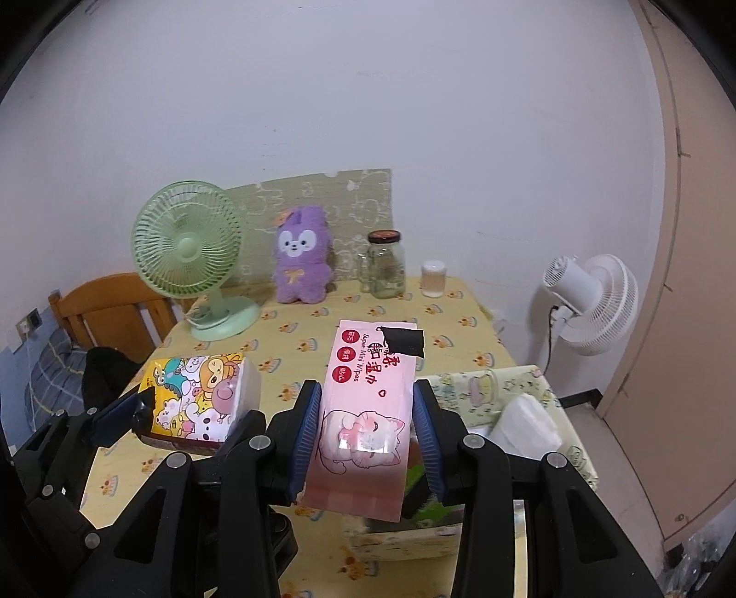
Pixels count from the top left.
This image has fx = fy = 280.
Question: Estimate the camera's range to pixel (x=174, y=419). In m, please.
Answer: Around 0.112 metres

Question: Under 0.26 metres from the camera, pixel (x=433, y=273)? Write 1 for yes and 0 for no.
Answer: 0

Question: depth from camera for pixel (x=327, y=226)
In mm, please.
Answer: Around 679 millimetres

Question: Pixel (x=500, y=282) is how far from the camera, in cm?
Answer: Around 75.8 centimetres

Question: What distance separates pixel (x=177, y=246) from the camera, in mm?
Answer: Around 392 millimetres

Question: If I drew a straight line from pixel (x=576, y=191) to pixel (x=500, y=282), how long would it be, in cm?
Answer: Around 38.6 centimetres

